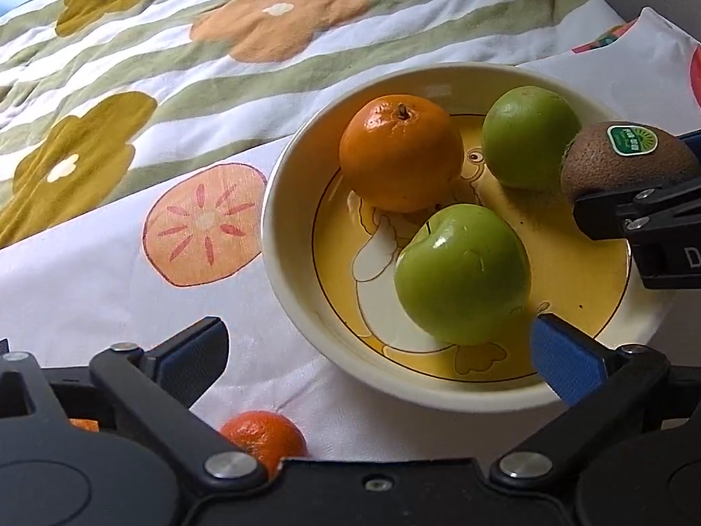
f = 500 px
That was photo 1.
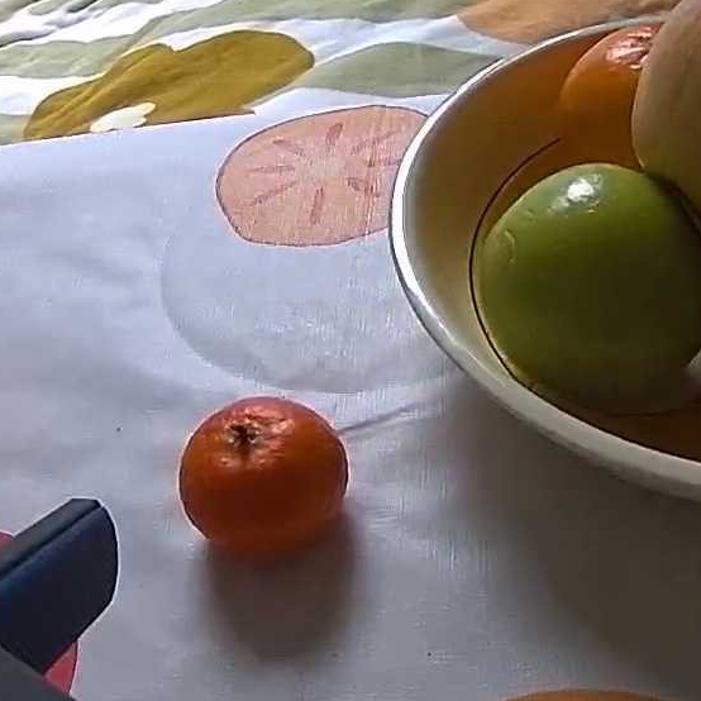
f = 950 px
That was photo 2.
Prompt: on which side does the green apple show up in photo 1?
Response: right

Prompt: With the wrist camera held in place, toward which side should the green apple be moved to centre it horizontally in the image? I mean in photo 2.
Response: left

